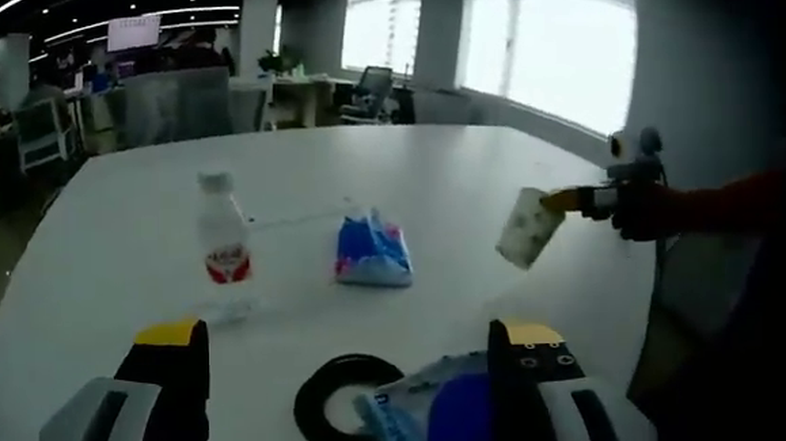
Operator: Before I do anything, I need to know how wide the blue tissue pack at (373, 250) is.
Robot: Looks like 10.0cm.
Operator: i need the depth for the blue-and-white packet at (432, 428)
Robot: Maybe 17.5cm.
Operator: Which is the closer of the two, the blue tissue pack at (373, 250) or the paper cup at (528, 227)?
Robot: Pretty sure it's the paper cup.
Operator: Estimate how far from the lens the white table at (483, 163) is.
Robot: Somewhere near 80.6cm.
